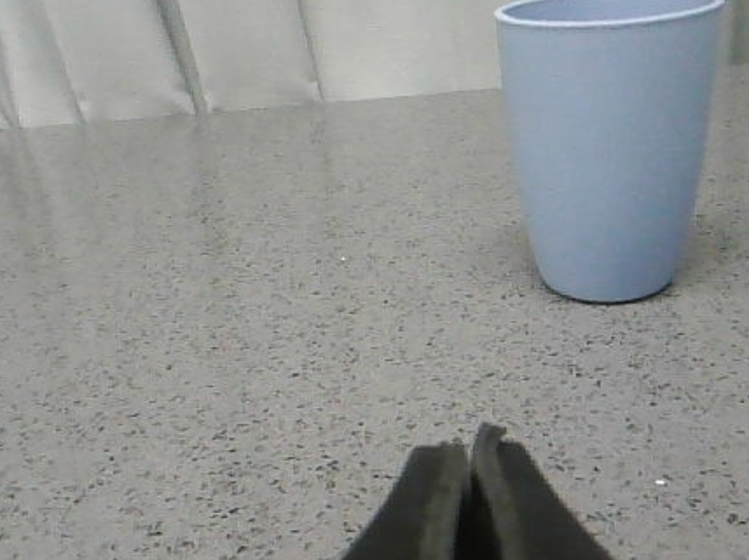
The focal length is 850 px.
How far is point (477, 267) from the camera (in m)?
0.367
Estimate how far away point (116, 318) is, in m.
0.349
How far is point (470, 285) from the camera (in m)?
0.351
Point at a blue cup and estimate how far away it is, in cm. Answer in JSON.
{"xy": [610, 68], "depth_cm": 27.1}
